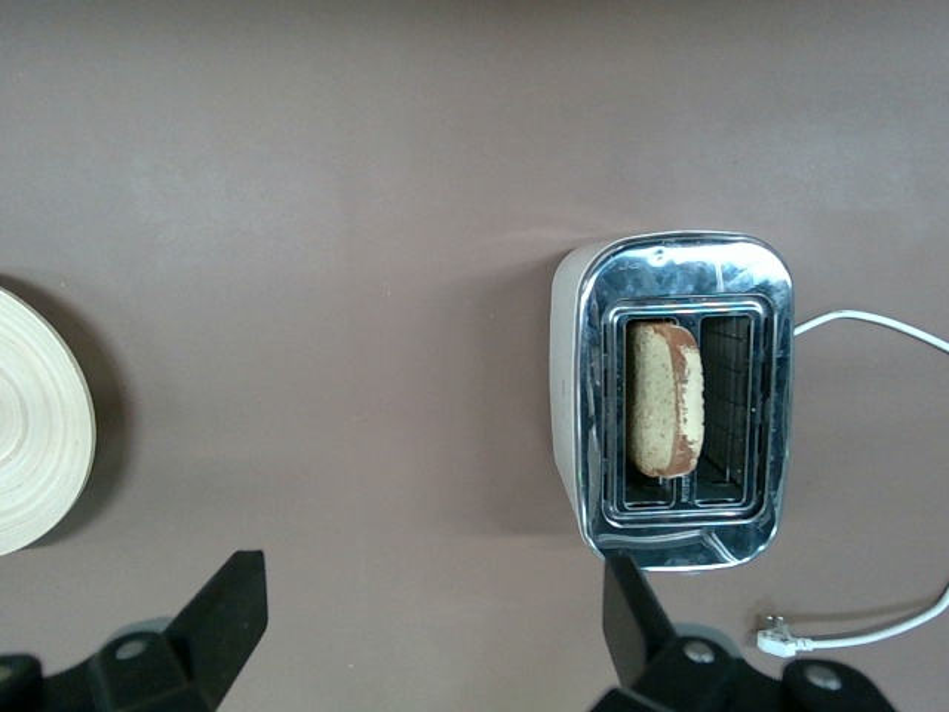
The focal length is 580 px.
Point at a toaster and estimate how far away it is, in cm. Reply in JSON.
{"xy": [593, 430], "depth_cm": 41.2}
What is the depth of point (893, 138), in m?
0.54
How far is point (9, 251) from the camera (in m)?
0.57
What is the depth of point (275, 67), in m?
0.54
